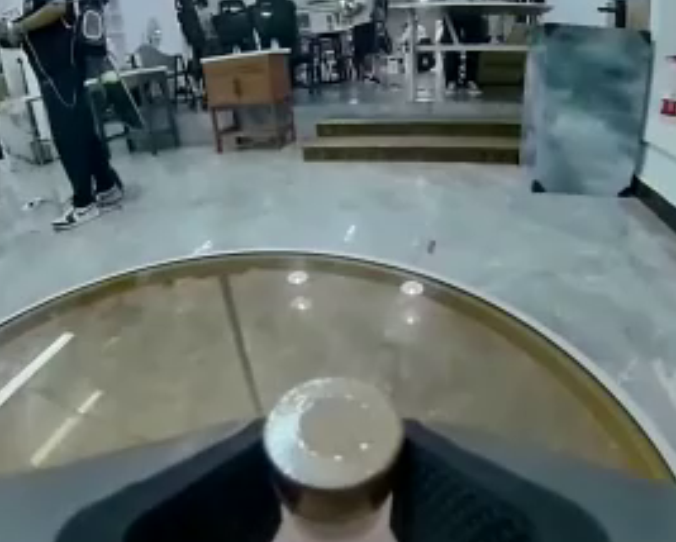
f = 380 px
Prompt: The surface at (x=573, y=145) further away than the surface at (x=150, y=155)? Answer yes or no.
Response: No

Prompt: The surface at (x=403, y=102) further away than the surface at (x=619, y=8)? Answer yes or no.
Response: Yes

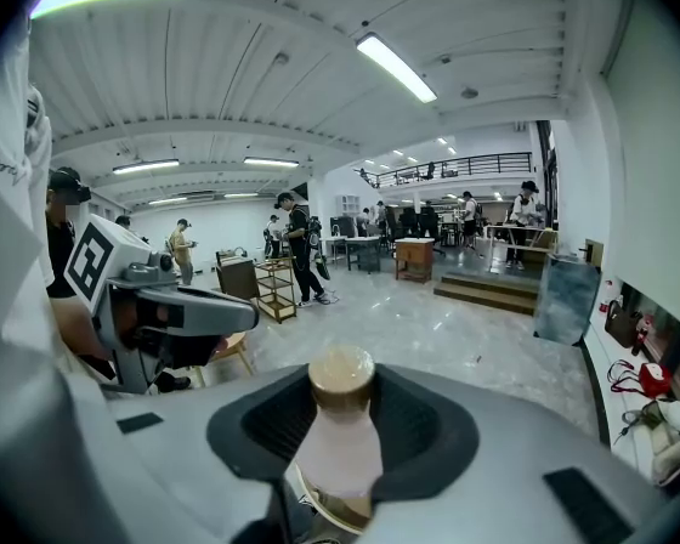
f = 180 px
Prompt: The surface at (x=389, y=209) further away than the surface at (x=317, y=199)? Answer yes or no.
Response: No

Prompt: The surface at (x=301, y=123) further away than the surface at (x=357, y=147)? Answer yes or no.
Response: No

